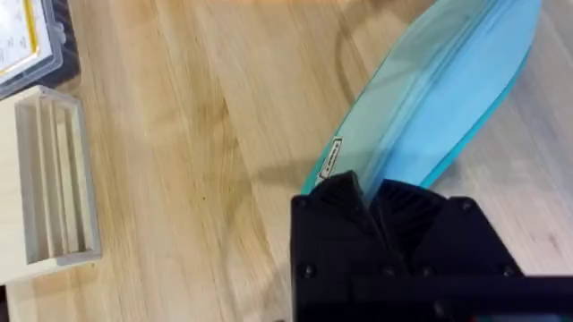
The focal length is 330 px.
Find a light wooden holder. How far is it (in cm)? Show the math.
Location: (48, 222)
Edge pixels: (50, 89), (50, 271)
Apparent span = 271 − 89 = 182 px
Real span ≈ 18.7 cm
Distance = focal length × real span / apparent span = 330 × 18.7 / 182 = 33.9 cm
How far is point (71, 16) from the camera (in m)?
0.418
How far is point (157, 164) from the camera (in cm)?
34.4
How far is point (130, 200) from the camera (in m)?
0.344
